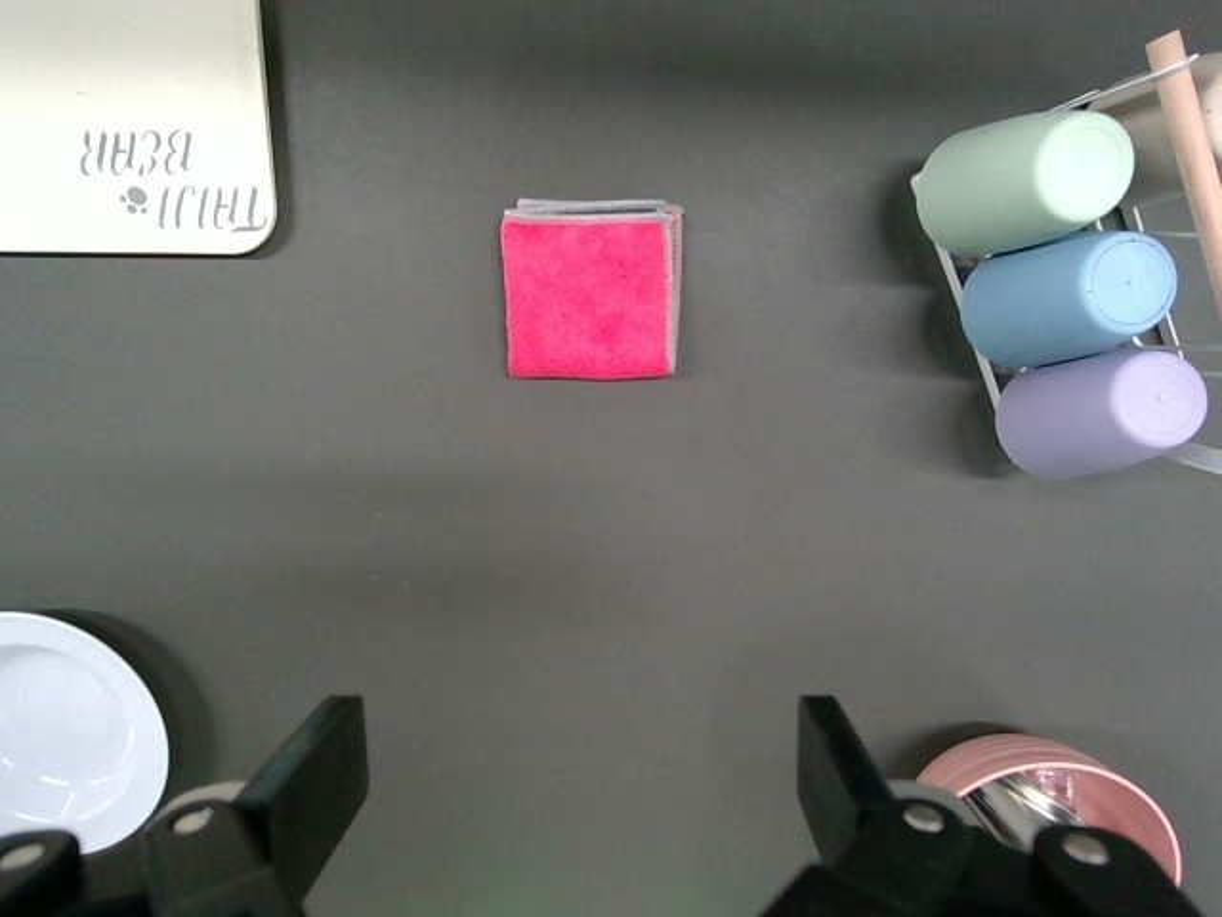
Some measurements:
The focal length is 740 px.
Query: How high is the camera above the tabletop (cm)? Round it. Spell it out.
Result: fifty-four centimetres
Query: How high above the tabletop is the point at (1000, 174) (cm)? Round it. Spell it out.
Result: twelve centimetres
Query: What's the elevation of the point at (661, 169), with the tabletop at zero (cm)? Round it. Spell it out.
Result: zero centimetres
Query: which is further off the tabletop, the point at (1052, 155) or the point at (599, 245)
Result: the point at (1052, 155)
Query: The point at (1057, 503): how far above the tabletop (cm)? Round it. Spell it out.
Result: zero centimetres
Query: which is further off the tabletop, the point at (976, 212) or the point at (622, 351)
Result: the point at (976, 212)
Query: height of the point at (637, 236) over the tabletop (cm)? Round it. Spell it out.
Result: two centimetres
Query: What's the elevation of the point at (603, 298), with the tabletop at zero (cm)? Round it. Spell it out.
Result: two centimetres
